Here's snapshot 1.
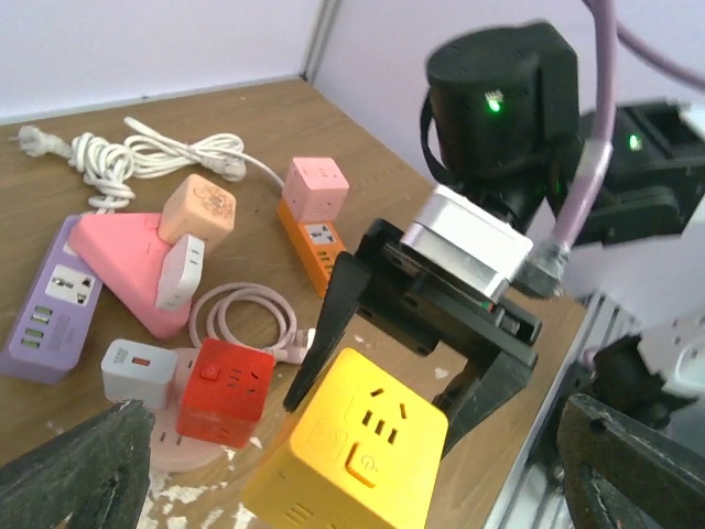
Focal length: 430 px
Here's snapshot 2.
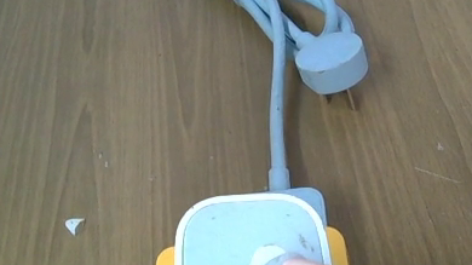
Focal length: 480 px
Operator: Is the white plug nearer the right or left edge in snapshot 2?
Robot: right
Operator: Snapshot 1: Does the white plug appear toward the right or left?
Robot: left
